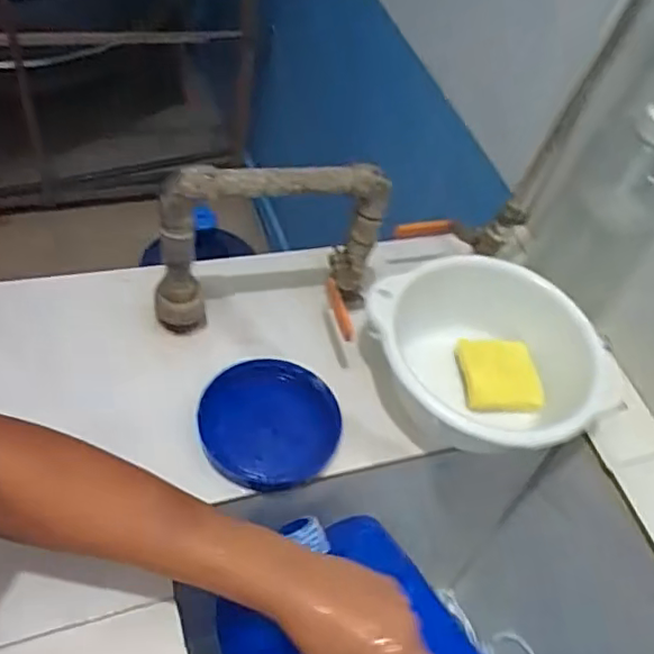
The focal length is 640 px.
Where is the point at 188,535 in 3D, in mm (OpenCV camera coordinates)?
(-85, 128, 383)

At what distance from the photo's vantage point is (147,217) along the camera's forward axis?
189.7cm

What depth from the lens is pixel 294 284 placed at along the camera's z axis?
675 mm

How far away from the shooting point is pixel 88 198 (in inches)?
70.28

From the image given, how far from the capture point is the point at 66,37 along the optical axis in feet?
4.636

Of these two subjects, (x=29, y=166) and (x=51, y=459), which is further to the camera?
(x=29, y=166)

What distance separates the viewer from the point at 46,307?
0.605 metres

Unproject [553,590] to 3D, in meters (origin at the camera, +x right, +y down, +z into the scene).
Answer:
(0.263, 0.306, 0.713)

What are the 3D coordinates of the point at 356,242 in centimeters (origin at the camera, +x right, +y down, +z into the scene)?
(2.7, -7.6, 59.5)

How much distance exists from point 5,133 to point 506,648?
1638mm

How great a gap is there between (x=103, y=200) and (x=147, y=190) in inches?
4.90

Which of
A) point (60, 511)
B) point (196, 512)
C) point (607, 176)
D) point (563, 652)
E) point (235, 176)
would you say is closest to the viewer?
point (60, 511)

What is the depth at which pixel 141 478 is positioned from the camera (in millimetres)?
397

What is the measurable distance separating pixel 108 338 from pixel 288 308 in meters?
0.175

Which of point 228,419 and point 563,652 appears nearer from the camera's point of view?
point 228,419

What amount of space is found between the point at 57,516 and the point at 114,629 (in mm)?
137

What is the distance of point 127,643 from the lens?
43.5 cm

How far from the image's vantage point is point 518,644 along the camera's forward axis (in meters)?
0.748

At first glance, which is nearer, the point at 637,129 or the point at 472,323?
the point at 637,129

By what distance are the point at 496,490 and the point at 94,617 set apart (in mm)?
448

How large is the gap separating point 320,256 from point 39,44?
1.070 meters

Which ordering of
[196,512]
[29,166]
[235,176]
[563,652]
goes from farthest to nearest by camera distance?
1. [29,166]
2. [563,652]
3. [235,176]
4. [196,512]

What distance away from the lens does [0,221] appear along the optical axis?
1824 millimetres
